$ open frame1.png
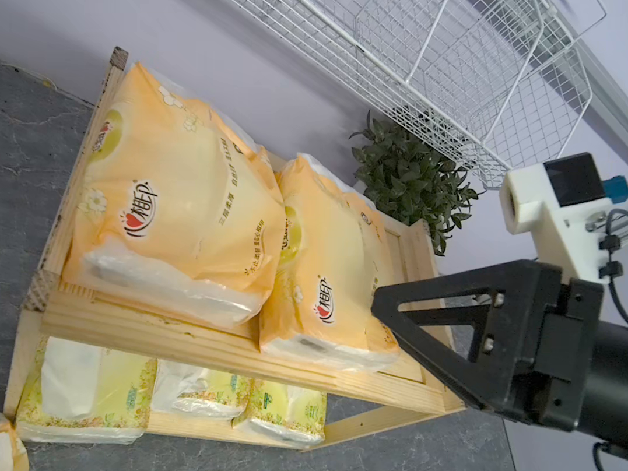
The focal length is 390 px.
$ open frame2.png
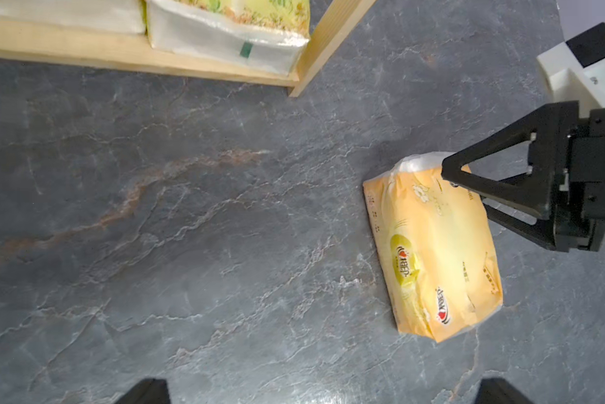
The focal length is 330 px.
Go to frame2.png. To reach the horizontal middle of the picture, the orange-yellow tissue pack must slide left.
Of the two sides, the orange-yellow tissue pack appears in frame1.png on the left.
